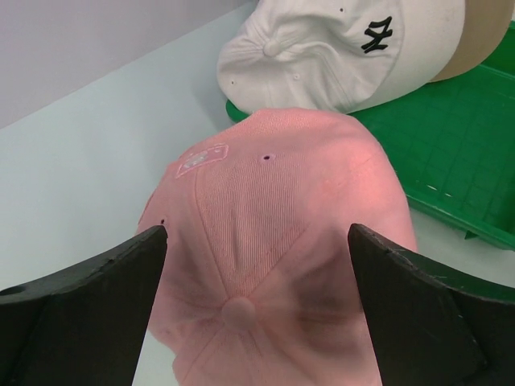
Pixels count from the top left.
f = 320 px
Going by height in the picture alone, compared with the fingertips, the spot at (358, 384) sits lower.
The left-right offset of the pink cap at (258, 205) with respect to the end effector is 0.1 centimeters to the right.
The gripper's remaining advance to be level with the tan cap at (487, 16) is 29.1 centimeters.
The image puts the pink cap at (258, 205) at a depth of 14.9 centimeters.
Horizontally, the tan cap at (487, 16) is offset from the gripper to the right.
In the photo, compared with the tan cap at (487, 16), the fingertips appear lower.
